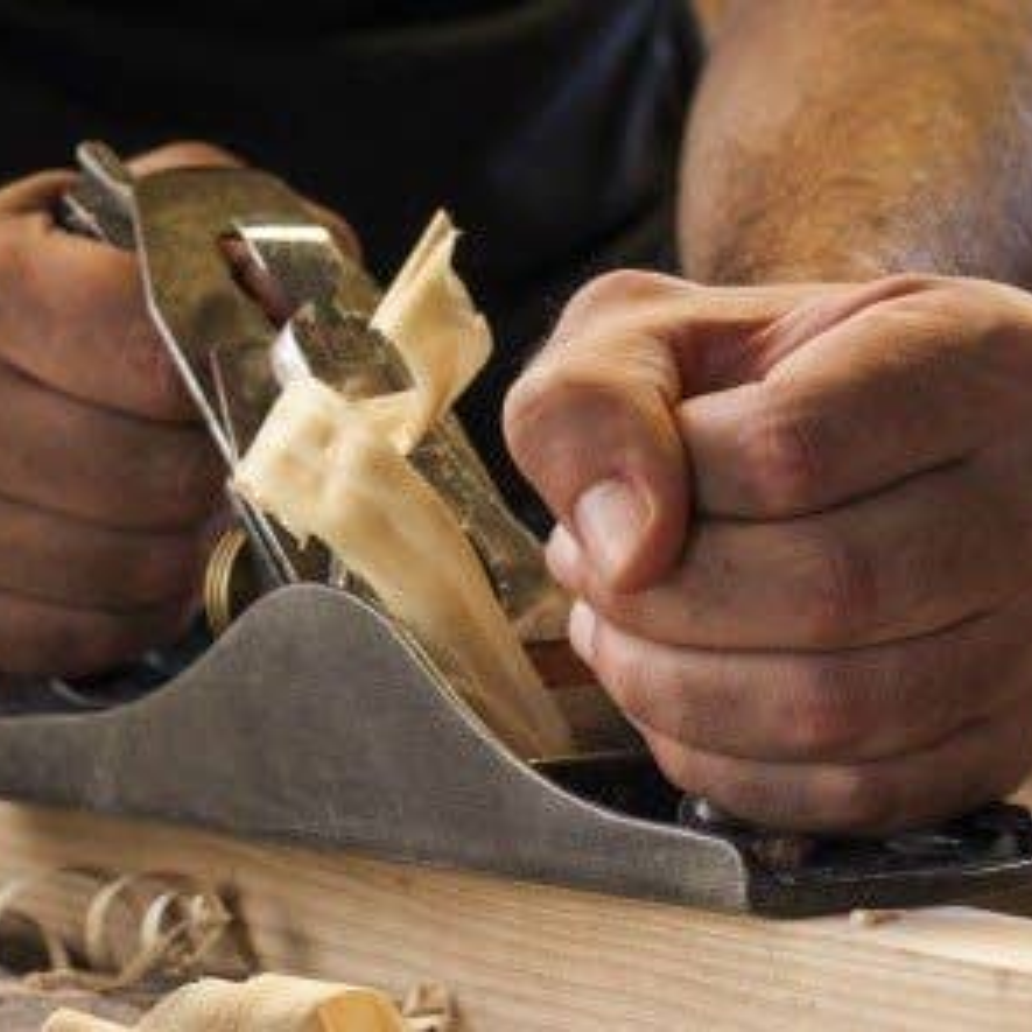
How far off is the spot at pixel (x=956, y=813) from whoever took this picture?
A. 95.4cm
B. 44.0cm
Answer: A. 95.4cm
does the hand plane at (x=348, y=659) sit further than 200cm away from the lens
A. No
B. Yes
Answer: A. No
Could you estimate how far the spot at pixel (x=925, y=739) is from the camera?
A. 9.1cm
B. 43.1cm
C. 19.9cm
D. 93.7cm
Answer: D. 93.7cm
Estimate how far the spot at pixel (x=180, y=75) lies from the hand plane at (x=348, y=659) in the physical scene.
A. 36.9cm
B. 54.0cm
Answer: A. 36.9cm
